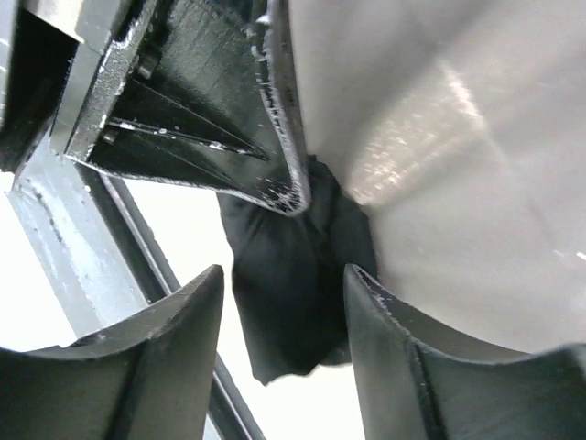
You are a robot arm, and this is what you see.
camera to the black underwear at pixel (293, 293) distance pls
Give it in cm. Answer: 13.7 centimetres.
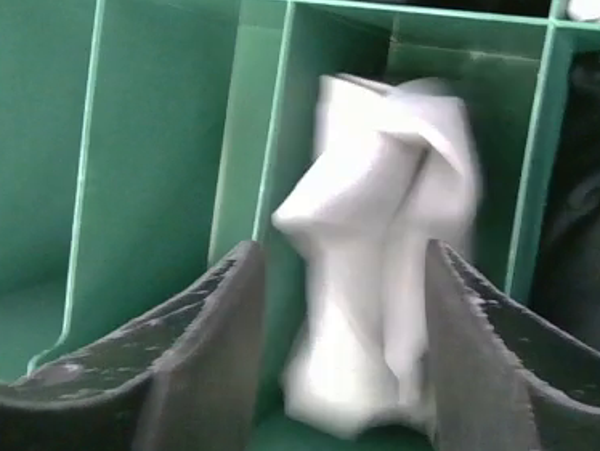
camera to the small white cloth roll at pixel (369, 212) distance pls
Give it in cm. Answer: 15.2 centimetres.
